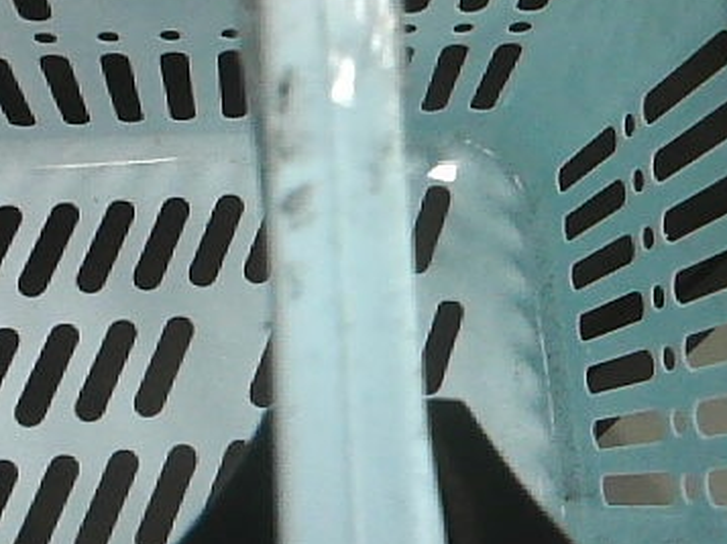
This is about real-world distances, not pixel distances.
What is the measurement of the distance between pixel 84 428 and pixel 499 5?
179 millimetres

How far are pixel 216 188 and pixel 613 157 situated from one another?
0.428ft

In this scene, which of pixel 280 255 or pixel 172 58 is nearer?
pixel 280 255

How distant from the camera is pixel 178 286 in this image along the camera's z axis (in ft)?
1.08

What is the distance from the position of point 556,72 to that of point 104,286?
157 mm

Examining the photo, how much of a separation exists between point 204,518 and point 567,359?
0.25m

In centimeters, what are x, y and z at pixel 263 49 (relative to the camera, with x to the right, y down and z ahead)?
(-0.9, -1.9, 8.6)

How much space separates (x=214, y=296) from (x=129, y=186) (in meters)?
0.05

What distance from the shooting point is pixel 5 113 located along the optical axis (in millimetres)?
307

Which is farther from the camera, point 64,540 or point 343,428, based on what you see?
point 64,540

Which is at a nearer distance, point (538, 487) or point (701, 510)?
point (701, 510)

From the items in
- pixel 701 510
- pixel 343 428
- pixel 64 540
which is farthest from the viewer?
pixel 64 540

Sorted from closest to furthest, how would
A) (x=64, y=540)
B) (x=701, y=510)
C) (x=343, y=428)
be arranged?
(x=343, y=428) → (x=701, y=510) → (x=64, y=540)

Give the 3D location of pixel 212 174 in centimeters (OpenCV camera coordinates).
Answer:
(-5.1, -3.3, 33.8)

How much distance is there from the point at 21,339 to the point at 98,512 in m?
0.06

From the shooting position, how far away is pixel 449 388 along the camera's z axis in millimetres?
334

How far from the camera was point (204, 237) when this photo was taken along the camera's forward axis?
0.34 m

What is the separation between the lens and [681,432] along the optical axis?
0.884 ft

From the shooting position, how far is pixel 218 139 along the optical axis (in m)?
0.34

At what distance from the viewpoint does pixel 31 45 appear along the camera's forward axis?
0.27m

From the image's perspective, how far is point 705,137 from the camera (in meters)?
0.26

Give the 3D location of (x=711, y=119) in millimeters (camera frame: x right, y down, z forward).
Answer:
(88, -39, 255)

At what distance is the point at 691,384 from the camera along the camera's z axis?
261 mm
